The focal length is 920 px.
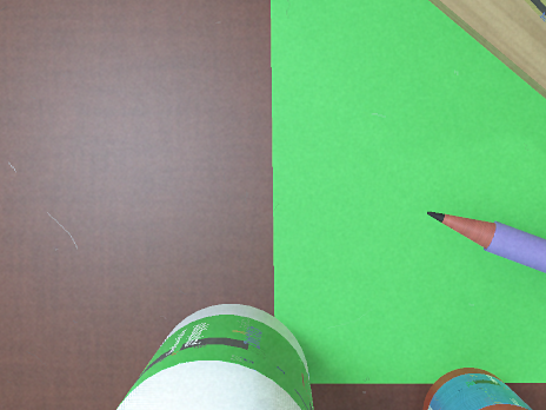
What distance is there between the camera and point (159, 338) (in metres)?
0.518

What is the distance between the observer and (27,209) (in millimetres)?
516

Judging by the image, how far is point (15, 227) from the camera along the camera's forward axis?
517mm

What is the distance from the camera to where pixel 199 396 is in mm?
304

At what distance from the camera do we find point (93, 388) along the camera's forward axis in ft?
1.705

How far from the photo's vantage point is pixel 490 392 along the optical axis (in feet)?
1.502

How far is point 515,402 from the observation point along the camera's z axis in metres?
0.444

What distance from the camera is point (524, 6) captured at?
0.493 m
